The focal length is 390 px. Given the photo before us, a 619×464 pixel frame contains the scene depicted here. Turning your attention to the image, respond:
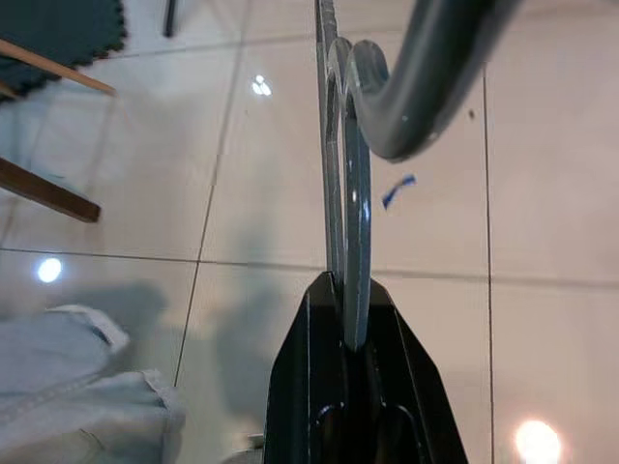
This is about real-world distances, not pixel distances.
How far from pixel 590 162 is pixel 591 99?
5.67 inches

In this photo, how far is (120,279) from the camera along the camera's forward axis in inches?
36.63

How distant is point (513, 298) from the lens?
740 mm

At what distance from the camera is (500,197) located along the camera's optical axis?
809 mm

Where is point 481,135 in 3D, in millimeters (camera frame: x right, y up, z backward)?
(370, 194, -854)

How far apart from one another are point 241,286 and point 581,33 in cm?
93.3

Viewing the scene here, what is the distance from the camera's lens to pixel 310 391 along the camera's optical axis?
0.064m

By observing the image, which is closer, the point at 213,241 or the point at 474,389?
the point at 474,389

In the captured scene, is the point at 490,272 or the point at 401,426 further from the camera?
the point at 490,272

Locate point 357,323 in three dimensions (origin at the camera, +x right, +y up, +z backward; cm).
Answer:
(0.9, -1.8, -7.3)

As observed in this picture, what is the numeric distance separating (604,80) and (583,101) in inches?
2.46

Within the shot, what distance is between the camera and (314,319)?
7.5 centimetres

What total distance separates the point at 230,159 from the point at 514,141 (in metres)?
0.638

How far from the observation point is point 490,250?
779 mm

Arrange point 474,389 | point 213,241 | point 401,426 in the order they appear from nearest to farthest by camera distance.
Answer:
point 401,426 → point 474,389 → point 213,241

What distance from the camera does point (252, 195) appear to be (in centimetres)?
90.8

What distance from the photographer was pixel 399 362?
0.069 meters

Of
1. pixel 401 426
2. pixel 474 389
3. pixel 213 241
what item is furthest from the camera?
pixel 213 241

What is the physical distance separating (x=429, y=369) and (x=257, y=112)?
0.979m

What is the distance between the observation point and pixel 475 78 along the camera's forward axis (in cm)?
4.9

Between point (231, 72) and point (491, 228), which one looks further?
point (231, 72)

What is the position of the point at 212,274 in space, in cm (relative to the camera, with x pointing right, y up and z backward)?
(-21.7, -10.8, -87.5)

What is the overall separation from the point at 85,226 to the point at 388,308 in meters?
1.113
